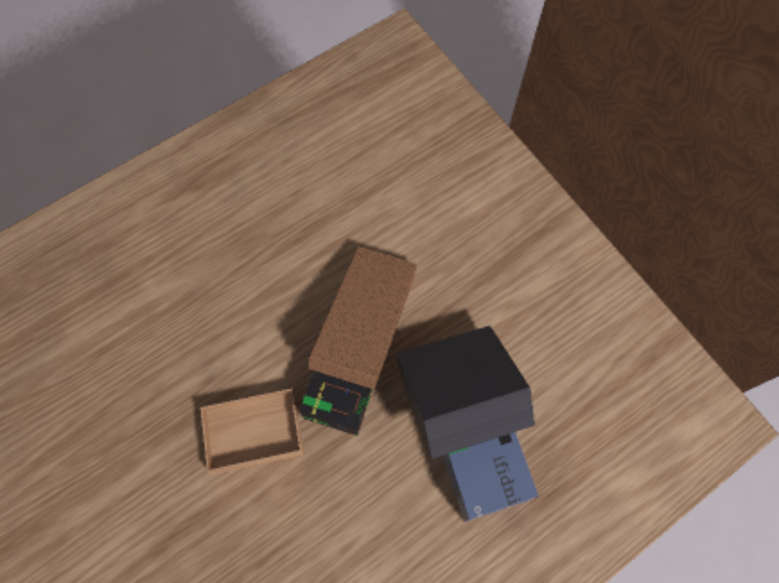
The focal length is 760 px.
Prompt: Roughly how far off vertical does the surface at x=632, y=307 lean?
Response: 90°

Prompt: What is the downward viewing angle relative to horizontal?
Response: 71°

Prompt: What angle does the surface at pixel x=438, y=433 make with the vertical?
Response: 38°

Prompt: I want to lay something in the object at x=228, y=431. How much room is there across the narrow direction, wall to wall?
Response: 0.051 m

